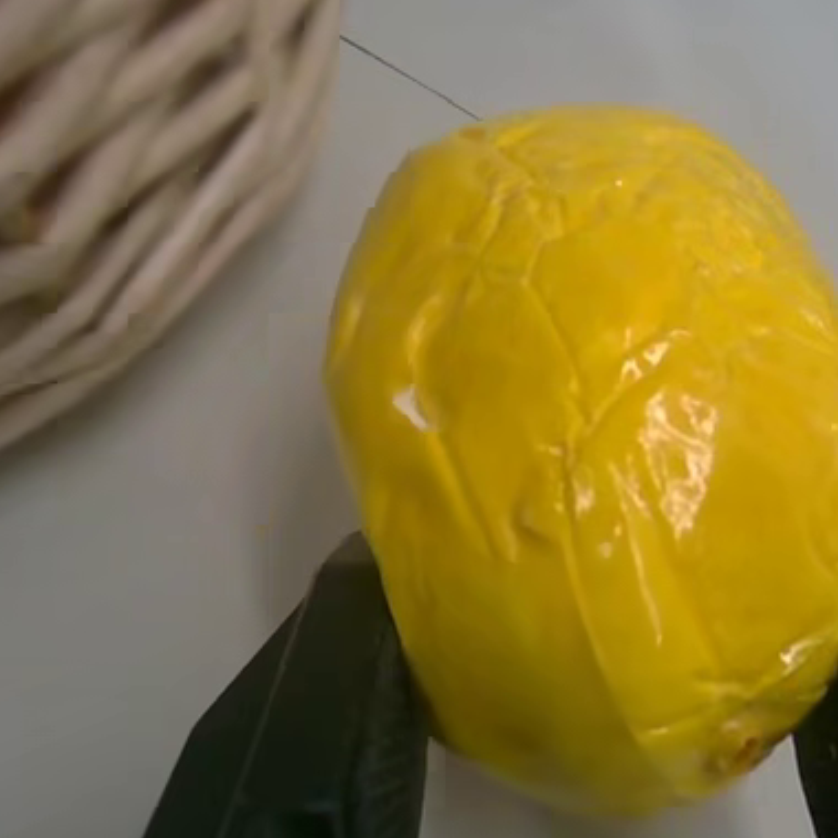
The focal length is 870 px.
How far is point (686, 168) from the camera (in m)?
0.078
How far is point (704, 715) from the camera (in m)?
0.064
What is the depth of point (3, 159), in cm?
7.8
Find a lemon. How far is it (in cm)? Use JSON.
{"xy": [607, 400], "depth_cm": 6.3}
